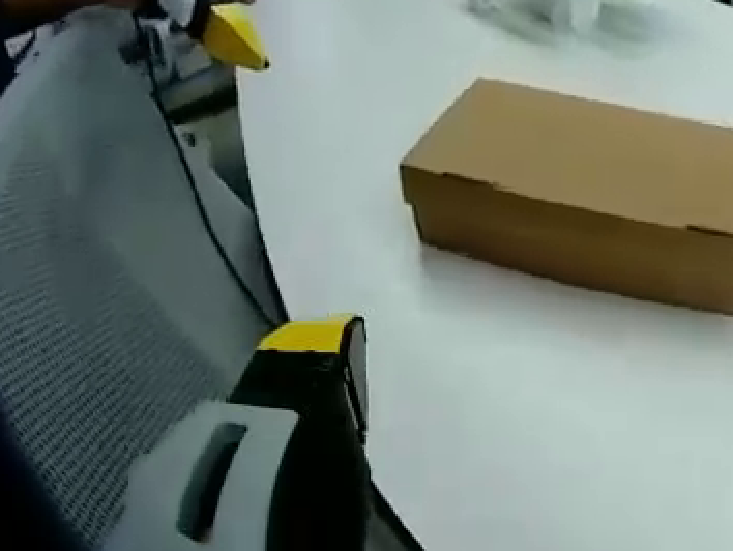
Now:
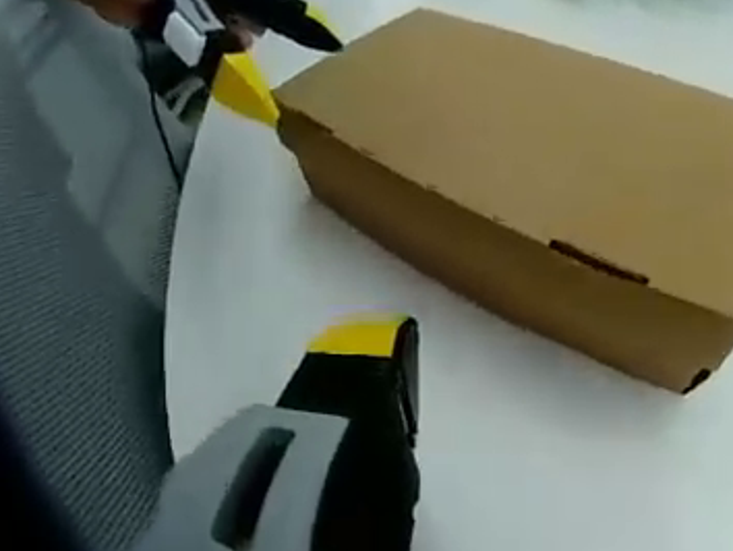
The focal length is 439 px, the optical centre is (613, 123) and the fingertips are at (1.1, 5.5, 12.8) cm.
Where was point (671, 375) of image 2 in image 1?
out of view
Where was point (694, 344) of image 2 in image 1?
out of view
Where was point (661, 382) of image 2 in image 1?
[726, 310]
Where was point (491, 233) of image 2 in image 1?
[613, 226]
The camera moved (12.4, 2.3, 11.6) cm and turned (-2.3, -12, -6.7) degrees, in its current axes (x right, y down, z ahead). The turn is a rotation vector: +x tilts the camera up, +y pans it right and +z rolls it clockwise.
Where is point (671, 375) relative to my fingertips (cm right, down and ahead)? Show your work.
In image 1: out of view, so can't triangulate
Estimated depth ≈ 18.6 cm
Right of the camera ≈ 2.8 cm
Down from the camera ≈ 12.2 cm
From the fingertips = (right, down, depth) - fingertips = (2.8, 12.2, 18.6) - (1.1, 5.5, 12.8) = (1.7, 6.7, 5.8) cm
Between the fingers? no
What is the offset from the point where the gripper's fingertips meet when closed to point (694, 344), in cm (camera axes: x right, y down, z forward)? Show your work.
In image 1: out of view, so can't triangulate
Estimated depth ≈ 16.1 cm
Right of the camera ≈ 3.3 cm
Down from the camera ≈ 9.1 cm
From the fingertips = (right, down, depth) - fingertips = (3.3, 9.1, 16.1) - (1.1, 5.5, 12.8) = (2.2, 3.6, 3.3) cm
Between the fingers? no
